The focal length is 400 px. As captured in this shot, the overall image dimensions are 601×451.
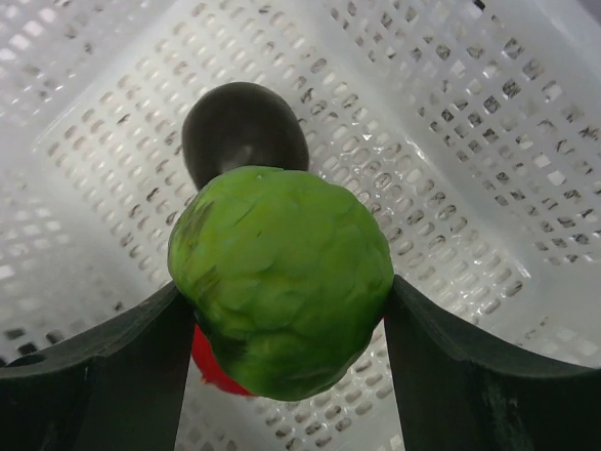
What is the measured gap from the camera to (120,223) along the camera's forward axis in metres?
0.252

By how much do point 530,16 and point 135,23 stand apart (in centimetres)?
21.5

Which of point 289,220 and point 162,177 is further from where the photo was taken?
point 162,177

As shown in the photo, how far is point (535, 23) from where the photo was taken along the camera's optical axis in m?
0.134

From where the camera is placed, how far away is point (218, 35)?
0.800 ft

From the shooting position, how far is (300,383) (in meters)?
0.116

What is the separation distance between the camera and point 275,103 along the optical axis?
0.187m

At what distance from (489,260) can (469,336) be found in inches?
6.07

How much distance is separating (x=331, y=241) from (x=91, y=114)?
0.698 feet

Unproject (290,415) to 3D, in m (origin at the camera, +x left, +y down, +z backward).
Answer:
(0.006, 0.113, -0.236)

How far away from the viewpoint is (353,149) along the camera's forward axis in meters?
0.233

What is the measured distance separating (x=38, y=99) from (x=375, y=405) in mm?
270

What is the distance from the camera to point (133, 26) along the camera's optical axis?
24.5 cm

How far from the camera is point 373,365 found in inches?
9.13

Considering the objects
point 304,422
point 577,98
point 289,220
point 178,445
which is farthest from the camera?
point 304,422

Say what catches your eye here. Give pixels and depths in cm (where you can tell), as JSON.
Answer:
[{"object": "dark fruit", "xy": [243, 128], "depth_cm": 18.0}, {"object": "white basket", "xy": [490, 138]}, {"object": "red fruit", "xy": [209, 366]}, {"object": "green fruit", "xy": [281, 261], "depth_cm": 10.5}]

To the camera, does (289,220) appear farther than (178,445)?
No

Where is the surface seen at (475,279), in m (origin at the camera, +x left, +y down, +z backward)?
(-0.099, 0.031, -0.225)
